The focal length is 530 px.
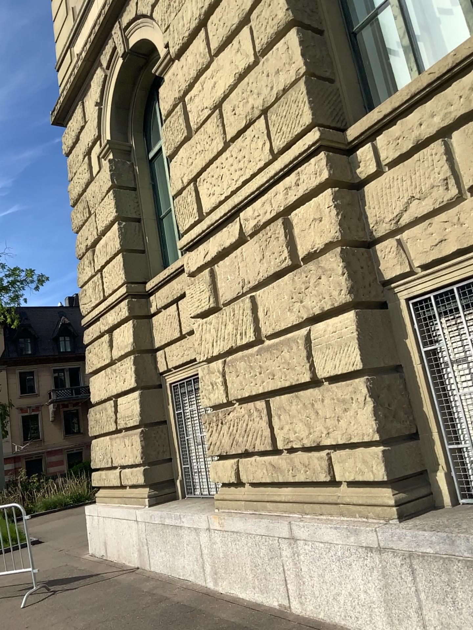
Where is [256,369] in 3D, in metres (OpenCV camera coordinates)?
(0.19, 0.56, 4.83)

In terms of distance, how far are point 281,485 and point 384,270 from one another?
79.9 inches

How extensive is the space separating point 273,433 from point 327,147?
2489 mm

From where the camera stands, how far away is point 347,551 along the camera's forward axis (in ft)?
12.4

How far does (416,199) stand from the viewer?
3850mm

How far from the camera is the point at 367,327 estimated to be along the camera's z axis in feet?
13.0

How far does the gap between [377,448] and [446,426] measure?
1.78 ft

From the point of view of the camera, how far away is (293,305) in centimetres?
447

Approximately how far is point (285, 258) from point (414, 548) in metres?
2.43

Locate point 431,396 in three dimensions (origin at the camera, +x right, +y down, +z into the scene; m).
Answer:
(1.46, 0.66, 3.92)

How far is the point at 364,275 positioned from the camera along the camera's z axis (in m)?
4.04

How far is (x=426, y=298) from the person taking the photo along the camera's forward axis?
388cm

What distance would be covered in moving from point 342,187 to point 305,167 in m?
0.43

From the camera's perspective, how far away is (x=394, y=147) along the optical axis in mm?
4016

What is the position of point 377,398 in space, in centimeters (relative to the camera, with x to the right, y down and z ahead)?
(104, 67, 386)

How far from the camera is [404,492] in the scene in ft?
12.0

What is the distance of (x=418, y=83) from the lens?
3.82 metres
